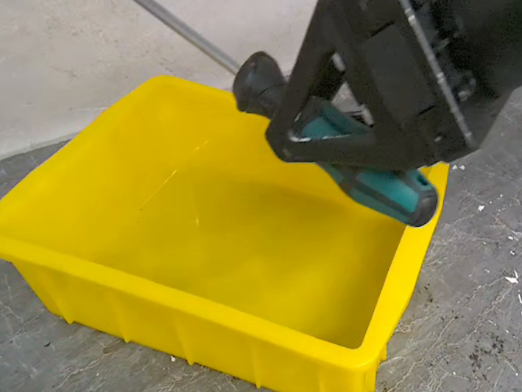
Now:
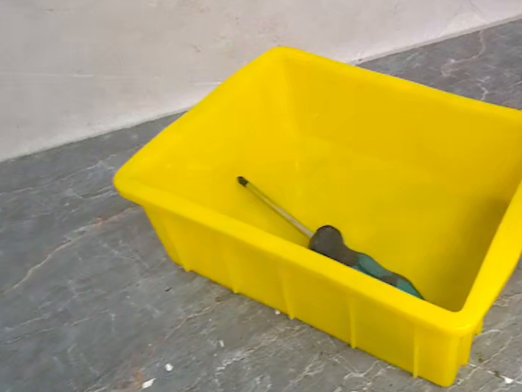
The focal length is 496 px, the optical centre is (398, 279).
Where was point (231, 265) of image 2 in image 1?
[117, 316]
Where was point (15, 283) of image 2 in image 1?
out of view
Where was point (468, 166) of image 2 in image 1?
hidden
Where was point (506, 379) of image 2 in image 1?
out of view
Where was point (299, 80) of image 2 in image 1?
[185, 111]
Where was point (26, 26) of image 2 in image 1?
out of view
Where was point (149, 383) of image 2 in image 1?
out of view
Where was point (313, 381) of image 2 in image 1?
out of view
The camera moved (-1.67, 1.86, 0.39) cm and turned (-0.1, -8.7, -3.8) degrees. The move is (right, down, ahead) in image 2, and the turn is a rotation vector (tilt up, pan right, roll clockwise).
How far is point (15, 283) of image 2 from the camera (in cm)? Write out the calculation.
Match in image 1: out of view, so can't triangulate
Depth ≈ 36.2 cm
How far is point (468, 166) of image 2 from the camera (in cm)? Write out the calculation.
Match in image 1: hidden, so can't triangulate
Depth ≈ 38.6 cm
